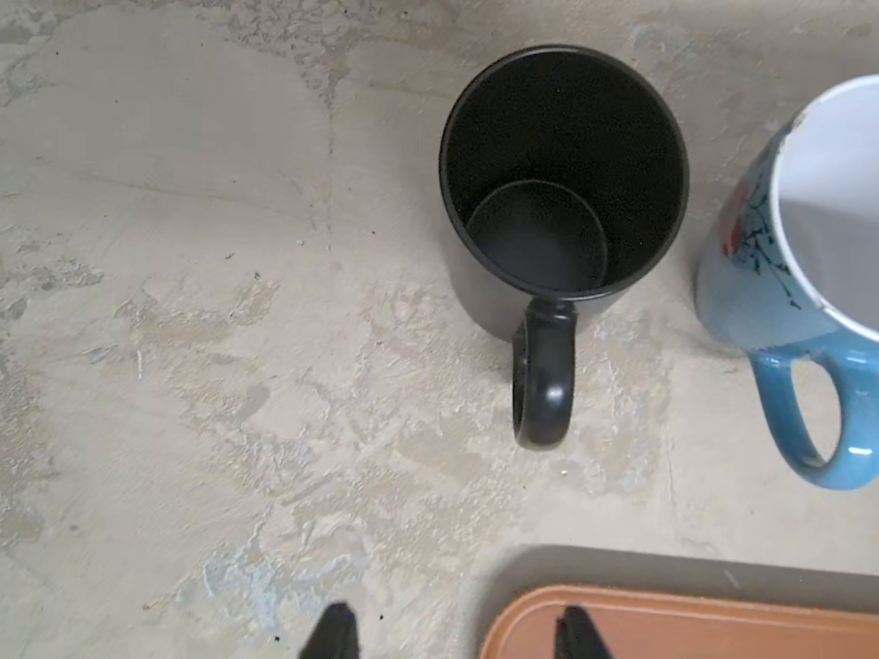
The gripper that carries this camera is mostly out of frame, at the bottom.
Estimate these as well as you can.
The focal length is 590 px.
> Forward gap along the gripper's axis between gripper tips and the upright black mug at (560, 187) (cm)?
That'd be 21.3 cm.
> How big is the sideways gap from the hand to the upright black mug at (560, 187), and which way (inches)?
Roughly 1.7 in to the right for the upright black mug at (560, 187).
